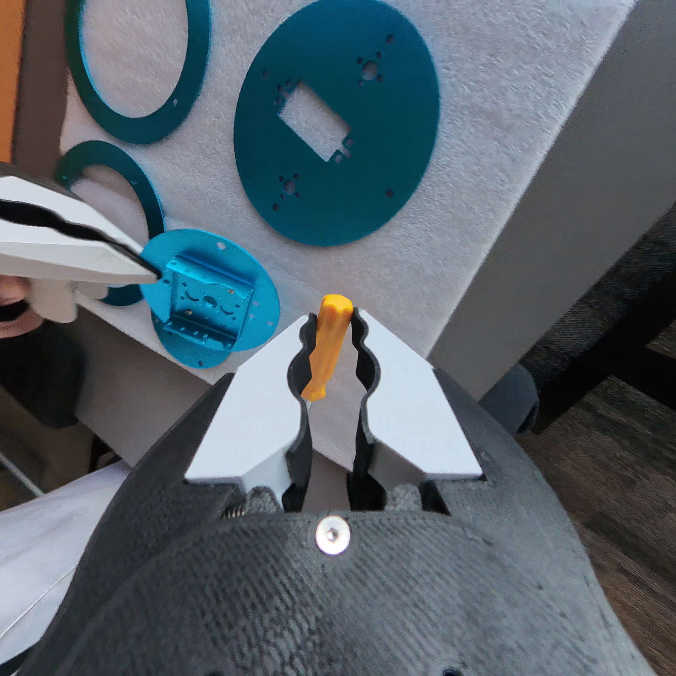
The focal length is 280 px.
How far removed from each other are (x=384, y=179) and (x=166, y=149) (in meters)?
0.154

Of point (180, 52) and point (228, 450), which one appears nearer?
point (228, 450)

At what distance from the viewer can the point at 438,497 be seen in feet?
0.199

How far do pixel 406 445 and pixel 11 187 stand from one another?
0.238 metres

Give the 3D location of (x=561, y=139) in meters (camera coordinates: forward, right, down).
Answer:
(0.133, 0.105, -0.093)

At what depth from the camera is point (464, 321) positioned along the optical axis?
0.532 ft

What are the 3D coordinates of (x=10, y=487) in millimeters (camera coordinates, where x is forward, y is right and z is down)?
(1812, -2091, 953)

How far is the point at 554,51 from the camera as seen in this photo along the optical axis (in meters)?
0.126

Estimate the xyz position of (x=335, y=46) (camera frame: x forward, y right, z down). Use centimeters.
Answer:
(14.9, -0.2, -15.3)

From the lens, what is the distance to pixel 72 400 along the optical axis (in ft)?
0.942

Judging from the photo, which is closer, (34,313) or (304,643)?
(304,643)

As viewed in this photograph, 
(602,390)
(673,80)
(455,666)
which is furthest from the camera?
(602,390)

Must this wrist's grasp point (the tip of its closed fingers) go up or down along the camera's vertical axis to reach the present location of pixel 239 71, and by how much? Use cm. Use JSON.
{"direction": "up", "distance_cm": 14.5}

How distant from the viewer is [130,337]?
247mm

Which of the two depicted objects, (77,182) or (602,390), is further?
(602,390)

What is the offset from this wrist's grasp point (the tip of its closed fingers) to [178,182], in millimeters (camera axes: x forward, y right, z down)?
(43, -109, -94)

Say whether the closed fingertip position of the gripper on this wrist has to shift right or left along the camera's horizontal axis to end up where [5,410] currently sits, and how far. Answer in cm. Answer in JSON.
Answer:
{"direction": "left", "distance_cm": 206.4}

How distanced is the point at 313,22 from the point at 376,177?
85 mm

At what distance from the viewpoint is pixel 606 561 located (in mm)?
837

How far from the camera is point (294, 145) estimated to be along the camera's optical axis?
166 mm

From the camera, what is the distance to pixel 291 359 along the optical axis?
9.9 cm

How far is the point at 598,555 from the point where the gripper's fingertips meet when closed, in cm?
122.5

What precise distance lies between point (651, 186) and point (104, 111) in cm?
32.7

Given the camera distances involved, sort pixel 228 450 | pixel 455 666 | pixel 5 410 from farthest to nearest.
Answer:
pixel 5 410 → pixel 228 450 → pixel 455 666

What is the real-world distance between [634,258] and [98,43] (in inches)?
38.75

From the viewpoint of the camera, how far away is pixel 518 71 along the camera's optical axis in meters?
0.131

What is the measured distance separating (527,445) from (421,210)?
0.940 m
